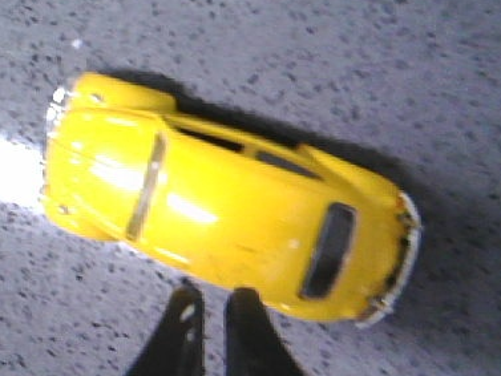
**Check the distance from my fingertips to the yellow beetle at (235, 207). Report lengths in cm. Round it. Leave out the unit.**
5

